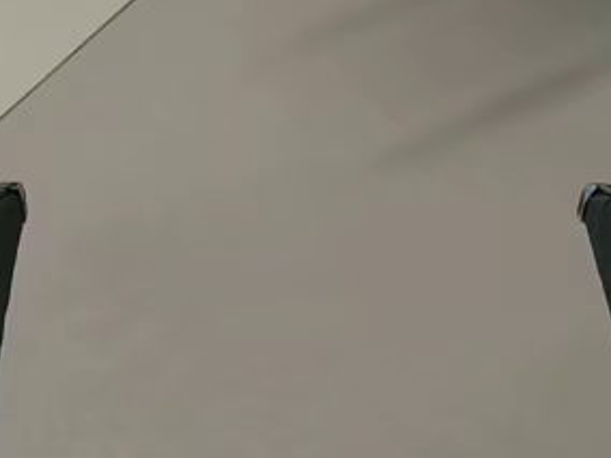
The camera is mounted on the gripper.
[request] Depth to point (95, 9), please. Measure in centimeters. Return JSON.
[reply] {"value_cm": 41.4}
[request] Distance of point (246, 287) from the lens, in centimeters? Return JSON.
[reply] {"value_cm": 27.8}
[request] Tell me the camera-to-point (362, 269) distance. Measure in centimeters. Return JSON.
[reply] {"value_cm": 27.7}
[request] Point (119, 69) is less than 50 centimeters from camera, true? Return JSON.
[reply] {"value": true}
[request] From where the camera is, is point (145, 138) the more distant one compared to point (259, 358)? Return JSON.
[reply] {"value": true}
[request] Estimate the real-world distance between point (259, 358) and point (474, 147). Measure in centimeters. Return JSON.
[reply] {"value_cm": 11.2}
